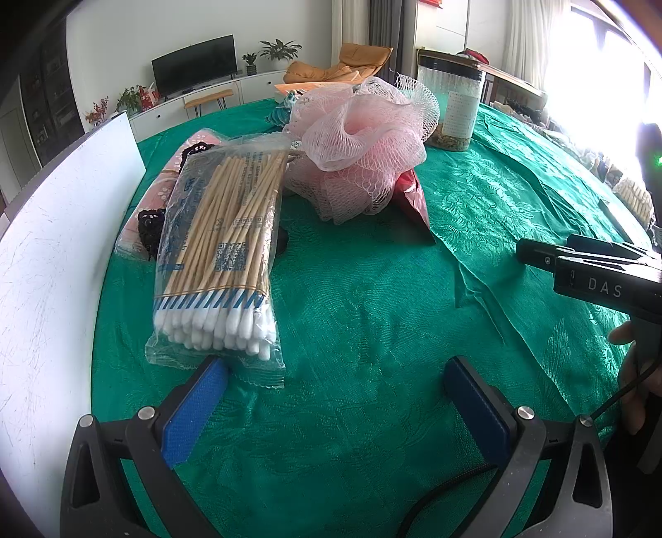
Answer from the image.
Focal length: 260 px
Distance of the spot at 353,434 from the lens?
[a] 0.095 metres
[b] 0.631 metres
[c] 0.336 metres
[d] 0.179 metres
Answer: a
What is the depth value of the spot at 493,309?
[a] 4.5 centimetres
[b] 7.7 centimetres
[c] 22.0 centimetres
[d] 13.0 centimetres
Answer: d
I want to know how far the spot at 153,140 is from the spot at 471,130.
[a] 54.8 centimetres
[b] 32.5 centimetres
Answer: a
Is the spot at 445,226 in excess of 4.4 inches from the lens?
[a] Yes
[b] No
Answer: a
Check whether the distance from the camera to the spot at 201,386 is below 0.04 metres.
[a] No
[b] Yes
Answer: a
